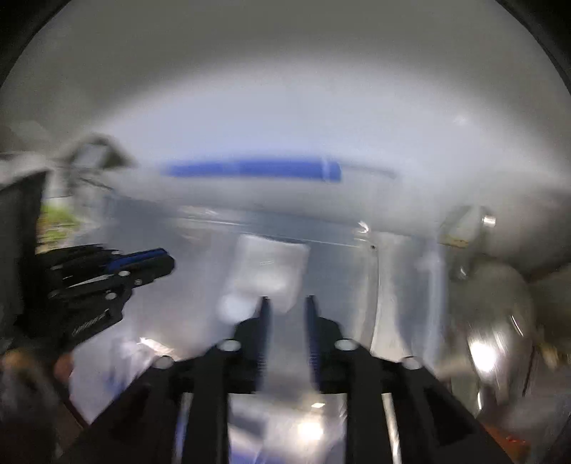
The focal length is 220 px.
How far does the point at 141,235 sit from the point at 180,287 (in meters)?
0.147

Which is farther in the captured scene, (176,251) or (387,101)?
(176,251)

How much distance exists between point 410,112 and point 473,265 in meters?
0.227

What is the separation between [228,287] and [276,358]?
11.3cm

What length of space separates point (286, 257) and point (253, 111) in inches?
7.14

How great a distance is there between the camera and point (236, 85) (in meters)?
0.132

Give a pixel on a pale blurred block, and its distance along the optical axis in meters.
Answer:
(267, 264), 0.284 meters

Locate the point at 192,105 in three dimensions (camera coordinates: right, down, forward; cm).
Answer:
(-8.4, -12.5, 15.6)

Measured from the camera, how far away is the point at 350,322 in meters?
0.238

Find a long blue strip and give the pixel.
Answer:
(250, 169)

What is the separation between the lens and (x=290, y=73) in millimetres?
115

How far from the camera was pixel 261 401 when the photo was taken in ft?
0.734

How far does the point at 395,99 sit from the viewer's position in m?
0.111

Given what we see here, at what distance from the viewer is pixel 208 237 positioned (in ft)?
1.051

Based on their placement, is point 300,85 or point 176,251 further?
point 176,251

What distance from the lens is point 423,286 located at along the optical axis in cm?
22.9

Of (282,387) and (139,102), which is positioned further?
(282,387)

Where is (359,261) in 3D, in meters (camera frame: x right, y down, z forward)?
(0.093, 0.022, 0.262)

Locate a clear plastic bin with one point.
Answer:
(322,235)

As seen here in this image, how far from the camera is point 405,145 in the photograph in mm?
145
